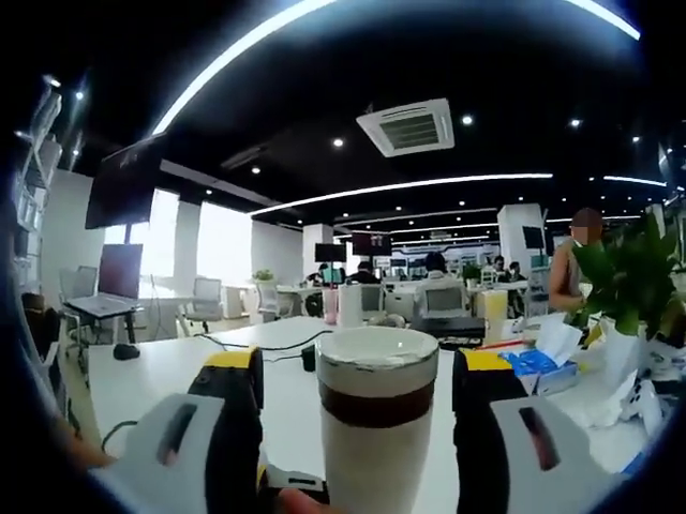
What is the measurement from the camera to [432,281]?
6.859ft

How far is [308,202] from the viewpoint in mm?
5222

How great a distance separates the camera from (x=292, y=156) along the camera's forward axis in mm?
3481

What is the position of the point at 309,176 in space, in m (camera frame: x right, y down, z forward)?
(-0.891, -1.443, 4.202)

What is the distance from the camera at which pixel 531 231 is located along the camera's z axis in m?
2.918

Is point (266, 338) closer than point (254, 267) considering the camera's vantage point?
Yes

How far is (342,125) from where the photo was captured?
8.975 feet

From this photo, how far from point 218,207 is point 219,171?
4.313 feet

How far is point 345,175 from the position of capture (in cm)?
419.6

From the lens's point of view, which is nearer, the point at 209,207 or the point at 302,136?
the point at 302,136

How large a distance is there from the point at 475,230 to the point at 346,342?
19.906 feet

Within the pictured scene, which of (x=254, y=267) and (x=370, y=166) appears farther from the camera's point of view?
(x=254, y=267)

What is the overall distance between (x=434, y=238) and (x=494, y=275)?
269.1cm

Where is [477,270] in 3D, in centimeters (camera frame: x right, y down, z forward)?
(164.5, 27.5, 271.9)

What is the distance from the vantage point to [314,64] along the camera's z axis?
167.1 centimetres

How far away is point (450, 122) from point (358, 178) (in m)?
2.475

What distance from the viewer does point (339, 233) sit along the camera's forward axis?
20.124 feet
